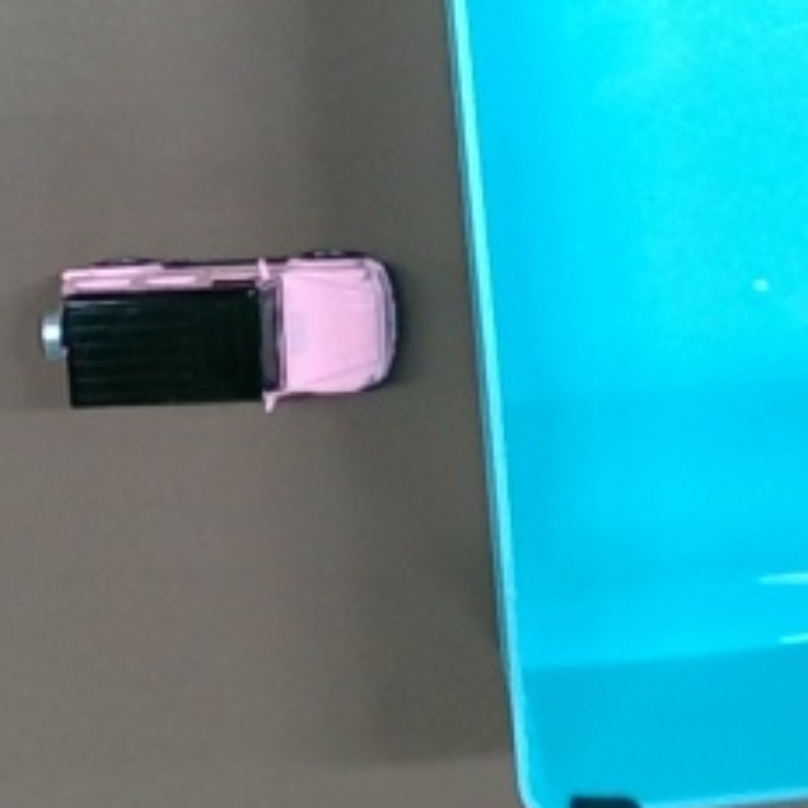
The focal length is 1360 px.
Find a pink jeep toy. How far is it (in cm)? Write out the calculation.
Position in the image: (141, 330)
Endpoints: (43, 339), (392, 326)
Span in pixels = sqrt((392 - 43)**2 + (339 - 326)**2) = 349 px
True span ~ 13.1 cm
Depth = focal length * true span / span in pixels = 1360 * 13.1 / 349 = 51.0 cm
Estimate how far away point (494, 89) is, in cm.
51.5
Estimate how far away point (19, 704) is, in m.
0.56
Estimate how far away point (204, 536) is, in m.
0.55
